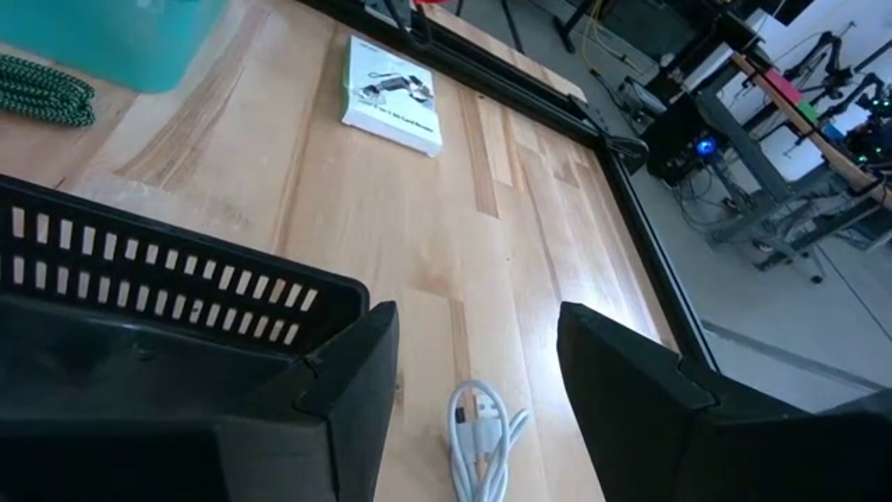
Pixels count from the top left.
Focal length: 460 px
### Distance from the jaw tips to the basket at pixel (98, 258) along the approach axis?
6.1 cm

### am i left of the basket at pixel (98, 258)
no

